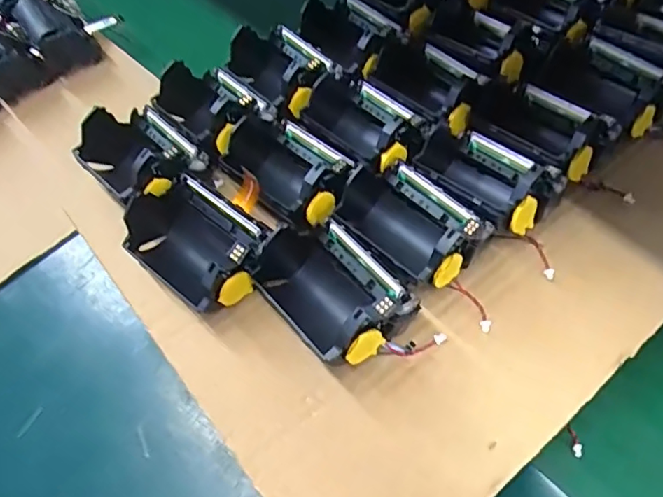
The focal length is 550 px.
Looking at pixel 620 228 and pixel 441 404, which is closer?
pixel 441 404

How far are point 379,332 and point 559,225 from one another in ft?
0.433

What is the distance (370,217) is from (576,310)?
0.395 feet

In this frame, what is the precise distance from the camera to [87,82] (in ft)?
1.505

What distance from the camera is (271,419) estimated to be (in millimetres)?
258

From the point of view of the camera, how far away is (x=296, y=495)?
24.0 centimetres

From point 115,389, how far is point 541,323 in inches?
9.68

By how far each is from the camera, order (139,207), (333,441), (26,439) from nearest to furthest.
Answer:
(333,441) < (139,207) < (26,439)

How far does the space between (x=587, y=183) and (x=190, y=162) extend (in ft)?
0.760

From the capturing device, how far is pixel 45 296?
0.368m

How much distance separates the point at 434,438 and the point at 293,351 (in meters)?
0.078

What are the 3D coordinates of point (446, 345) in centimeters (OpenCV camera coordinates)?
(5.7, 4.8, 27.5)

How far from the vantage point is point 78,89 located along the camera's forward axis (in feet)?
1.490

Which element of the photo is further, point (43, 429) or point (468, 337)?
point (43, 429)

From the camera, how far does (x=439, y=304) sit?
0.288 meters

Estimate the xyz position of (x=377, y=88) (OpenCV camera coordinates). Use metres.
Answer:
(0.029, -0.101, 0.349)

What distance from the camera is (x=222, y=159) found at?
31.2 cm

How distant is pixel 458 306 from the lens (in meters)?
0.288

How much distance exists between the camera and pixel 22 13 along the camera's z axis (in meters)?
0.436

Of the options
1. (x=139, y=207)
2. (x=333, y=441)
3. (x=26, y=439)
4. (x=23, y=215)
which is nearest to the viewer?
(x=333, y=441)

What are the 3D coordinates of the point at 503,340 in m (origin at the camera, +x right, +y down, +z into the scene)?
(0.086, 0.046, 0.278)

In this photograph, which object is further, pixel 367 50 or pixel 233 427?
pixel 367 50

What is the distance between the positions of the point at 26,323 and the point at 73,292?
3.6 centimetres
